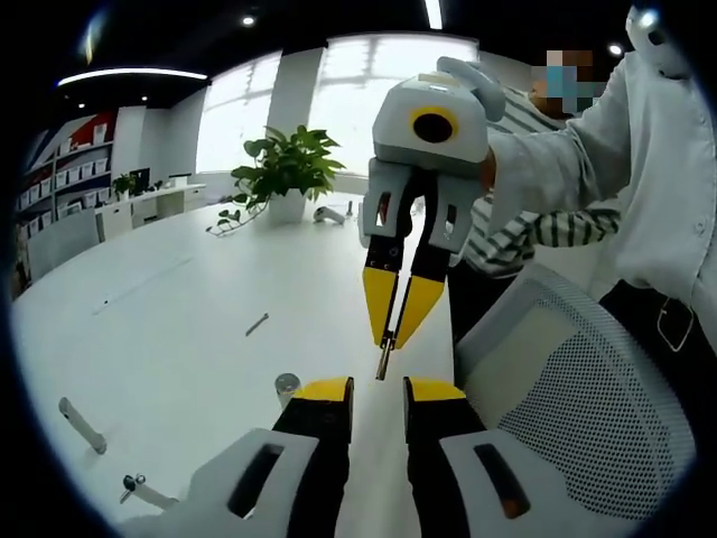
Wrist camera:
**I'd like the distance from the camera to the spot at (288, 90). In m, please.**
2.12 meters

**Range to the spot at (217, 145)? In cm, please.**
268 centimeters

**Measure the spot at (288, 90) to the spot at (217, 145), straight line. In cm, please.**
152 centimeters

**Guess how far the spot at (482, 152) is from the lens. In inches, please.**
5 inches

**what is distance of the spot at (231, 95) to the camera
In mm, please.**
2355 millimeters

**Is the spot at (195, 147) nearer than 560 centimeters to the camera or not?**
yes

